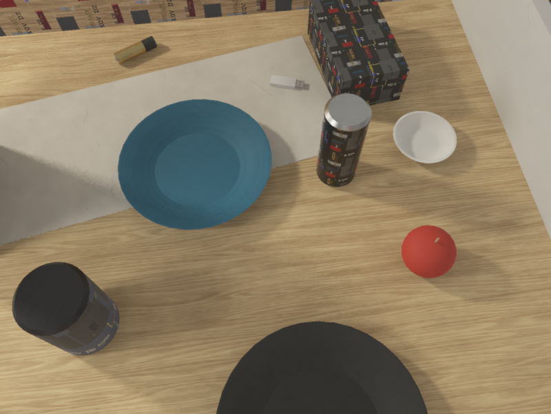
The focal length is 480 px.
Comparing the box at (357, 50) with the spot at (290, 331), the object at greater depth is the box at (357, 50).
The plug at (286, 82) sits seventy-two centimetres from the camera.
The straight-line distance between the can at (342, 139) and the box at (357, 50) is nineteen centimetres.
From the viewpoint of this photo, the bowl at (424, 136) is sixty-eight centimetres away.
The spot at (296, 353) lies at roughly fifty-four centimetres from the camera.
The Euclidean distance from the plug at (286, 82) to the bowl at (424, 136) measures twenty-two centimetres.
